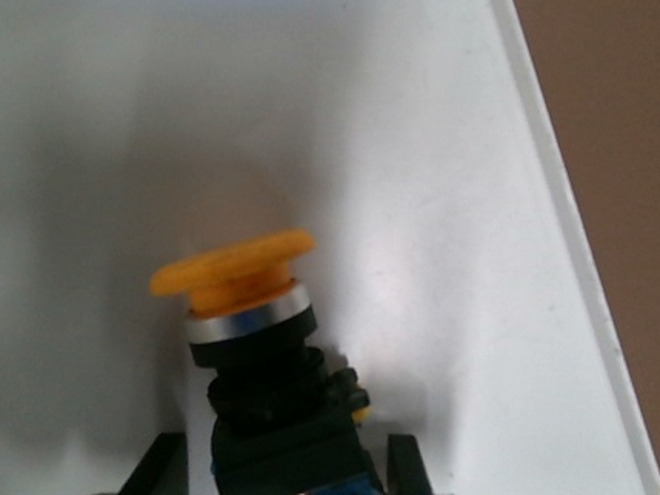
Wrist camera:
The distance between the lens and pixel column 468, row 220 is 6 inches.
The distance separating pixel column 468, row 220 and pixel column 162, row 37 is roughly 4 inches.
Straight-line distance, pixel column 582, row 202 to pixel column 293, row 51: 5 inches.
Looking through the camera, pixel column 162, row 37 is about 6 inches away.
